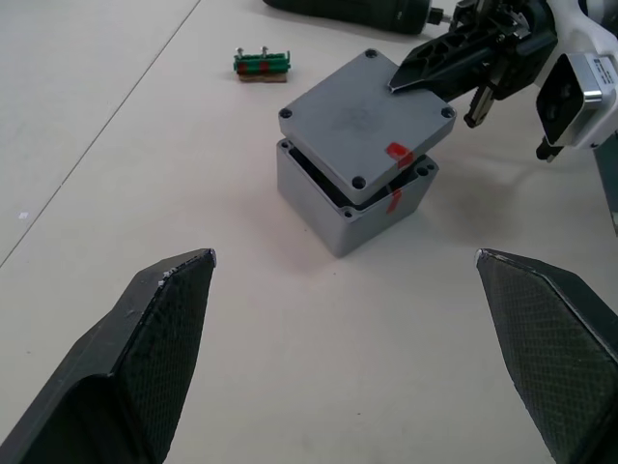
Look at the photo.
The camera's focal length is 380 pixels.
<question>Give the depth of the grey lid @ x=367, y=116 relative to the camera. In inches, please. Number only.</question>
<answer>8.2</answer>
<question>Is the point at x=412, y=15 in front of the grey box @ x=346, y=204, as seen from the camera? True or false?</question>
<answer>false</answer>
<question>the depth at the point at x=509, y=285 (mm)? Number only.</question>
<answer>85</answer>
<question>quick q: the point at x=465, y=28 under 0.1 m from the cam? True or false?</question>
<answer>false</answer>
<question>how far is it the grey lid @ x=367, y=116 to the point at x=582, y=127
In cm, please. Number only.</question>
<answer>10.5</answer>
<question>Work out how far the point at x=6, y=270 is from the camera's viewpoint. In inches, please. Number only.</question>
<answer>9.6</answer>
